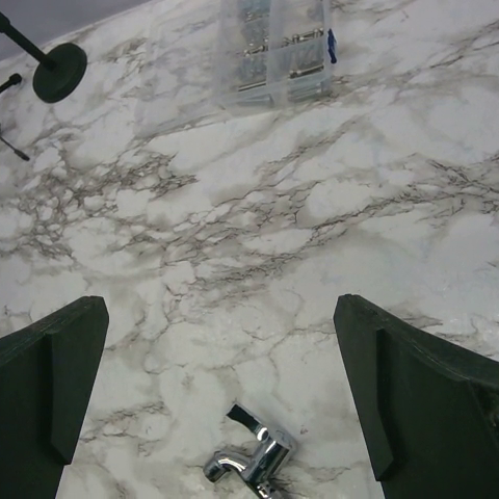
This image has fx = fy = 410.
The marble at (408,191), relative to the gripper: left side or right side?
Right.
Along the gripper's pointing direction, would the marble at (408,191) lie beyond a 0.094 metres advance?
Yep.
